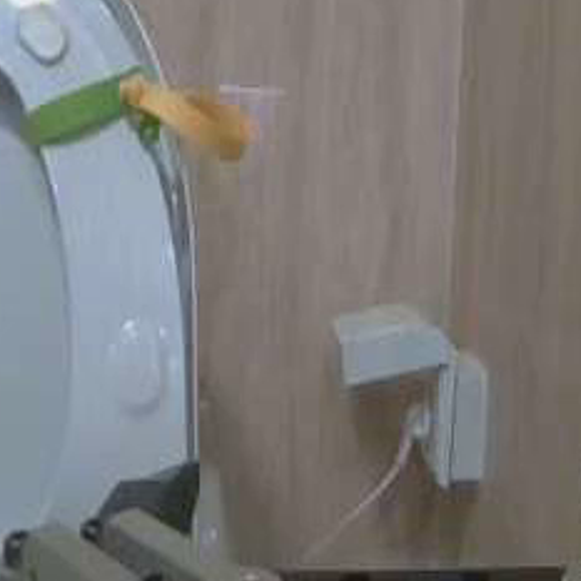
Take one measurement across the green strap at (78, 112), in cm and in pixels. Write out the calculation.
Real size ≈ 7.1 cm
Edge pixels: (29, 132), (122, 96)
Apparent size = √((122 − 29)² + (132 − 96)²) = 100 px
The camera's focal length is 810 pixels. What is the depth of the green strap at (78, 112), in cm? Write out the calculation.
Distance from the camera = focal length × real size / apparent size = 810 × 7.1 / 100 = 57.5 cm
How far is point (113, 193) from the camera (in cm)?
60.2
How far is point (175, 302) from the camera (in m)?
0.591
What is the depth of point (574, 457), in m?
0.649
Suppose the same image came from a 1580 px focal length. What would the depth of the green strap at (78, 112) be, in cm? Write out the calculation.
Distance from the camera = focal length × real size / apparent size = 1580 × 7.1 / 100 = 112.2 cm
